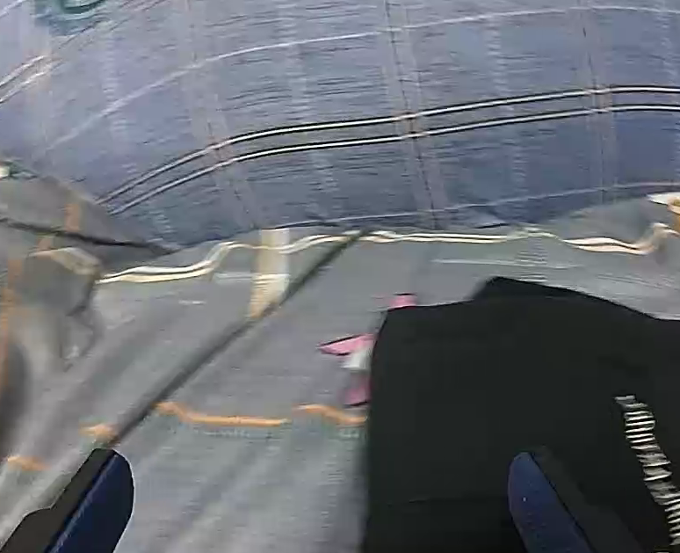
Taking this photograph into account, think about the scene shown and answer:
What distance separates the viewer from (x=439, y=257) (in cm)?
39.8

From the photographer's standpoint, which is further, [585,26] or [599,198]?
[599,198]

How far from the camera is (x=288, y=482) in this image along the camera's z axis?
0.807 feet

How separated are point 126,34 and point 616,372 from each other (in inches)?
17.19

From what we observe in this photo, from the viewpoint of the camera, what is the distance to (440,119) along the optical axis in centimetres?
41.4

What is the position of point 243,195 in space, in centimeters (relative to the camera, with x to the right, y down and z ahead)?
(-8.1, -6.9, 45.3)

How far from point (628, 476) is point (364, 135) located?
327mm

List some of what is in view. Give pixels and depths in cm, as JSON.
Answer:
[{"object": "blue plaid pillow", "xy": [433, 18], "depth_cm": 38.9}, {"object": "grey patterned bed sheet", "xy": [204, 484], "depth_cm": 25.0}]

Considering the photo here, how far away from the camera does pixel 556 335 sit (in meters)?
0.228

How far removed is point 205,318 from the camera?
353 mm

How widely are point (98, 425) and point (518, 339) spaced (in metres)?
0.220

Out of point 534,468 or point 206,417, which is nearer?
point 534,468

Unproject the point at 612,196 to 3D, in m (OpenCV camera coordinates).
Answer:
(0.240, -0.073, 0.433)

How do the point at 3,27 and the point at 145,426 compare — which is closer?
the point at 145,426

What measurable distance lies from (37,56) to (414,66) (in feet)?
1.106

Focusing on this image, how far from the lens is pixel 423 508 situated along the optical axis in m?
0.175

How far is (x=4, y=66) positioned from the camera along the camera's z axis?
420mm

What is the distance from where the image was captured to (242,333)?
1.110 ft
